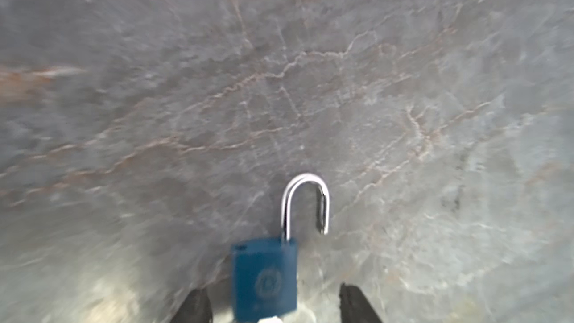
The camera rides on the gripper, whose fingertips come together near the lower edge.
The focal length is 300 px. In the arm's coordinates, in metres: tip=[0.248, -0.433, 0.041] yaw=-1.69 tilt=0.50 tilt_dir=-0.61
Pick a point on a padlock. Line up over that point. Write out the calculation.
Padlock: pixel (265, 258)
Where the gripper would land: (256, 286)
Gap right in the picture ≈ 0.004 m
Gap up in the picture ≈ 0.010 m
Picture right, in the arm's axes = (cos(yaw), sin(yaw)) = (cos(-1.69), sin(-1.69)) = (-0.119, -0.993)
Picture up, in the arm's axes = (-sin(yaw), cos(yaw)) = (0.993, -0.119)
Move = gap right × picture right + gap up × picture up = 0.004 × (-0.119, -0.993) + 0.010 × (0.993, -0.119) = (0.009, -0.005) m
Target = tip + move = (0.248, -0.433) + (0.009, -0.005) = (0.257, -0.438) m
Length of the move = √(0.009² + (-0.005)²) = 0.010 m
Lined up to begin with (within 0.02 m)? 0.010 < 0.02, so yes
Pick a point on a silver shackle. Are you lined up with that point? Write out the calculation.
Silver shackle: pixel (306, 178)
Where the gripper would land: (256, 286)
Gap right in the picture ≈ 0.023 m
Gap up in the picture ≈ 0.034 m
Picture right, in the arm's axes = (cos(yaw), sin(yaw)) = (cos(-1.69), sin(-1.69)) = (-0.119, -0.993)
Picture up, in the arm's axes = (-sin(yaw), cos(yaw)) = (0.993, -0.119)
Move = gap right × picture right + gap up × picture up = 0.023 × (-0.119, -0.993) + 0.034 × (0.993, -0.119) = (0.031, -0.027) m
Target = tip + move = (0.248, -0.433) + (0.031, -0.027) = (0.279, -0.460) m
Length of the move = √(0.031² + (-0.027)²) = 0.041 m
Lined up (within 0.02 m)? 0.041 ≥ 0.02, so no
